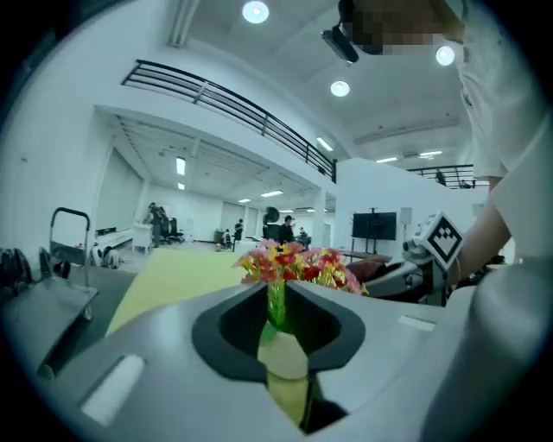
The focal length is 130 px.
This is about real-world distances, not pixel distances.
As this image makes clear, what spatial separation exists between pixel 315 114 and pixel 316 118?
0.529ft

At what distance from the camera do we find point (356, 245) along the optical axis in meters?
3.299

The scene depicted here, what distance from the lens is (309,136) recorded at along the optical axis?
3.907m

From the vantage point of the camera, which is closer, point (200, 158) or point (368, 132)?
point (200, 158)

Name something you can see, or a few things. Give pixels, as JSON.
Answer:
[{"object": "pot", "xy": [282, 353]}]

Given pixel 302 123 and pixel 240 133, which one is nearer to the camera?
pixel 240 133

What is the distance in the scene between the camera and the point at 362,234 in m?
3.163

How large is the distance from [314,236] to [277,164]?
90.63 inches

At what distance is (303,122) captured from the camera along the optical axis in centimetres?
373.0

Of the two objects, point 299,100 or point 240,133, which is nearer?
point 240,133

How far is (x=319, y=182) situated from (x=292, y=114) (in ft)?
7.573

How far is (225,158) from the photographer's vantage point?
3005mm

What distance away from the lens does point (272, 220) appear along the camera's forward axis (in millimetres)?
1380

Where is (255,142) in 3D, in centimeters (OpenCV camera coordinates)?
(-39.4, -146.4, 229.2)

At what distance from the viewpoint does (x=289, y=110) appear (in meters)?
3.289

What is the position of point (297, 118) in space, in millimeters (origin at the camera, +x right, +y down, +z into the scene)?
(694, -3199, 3541)

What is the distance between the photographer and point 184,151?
2673 mm

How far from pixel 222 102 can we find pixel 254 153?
4.124 ft
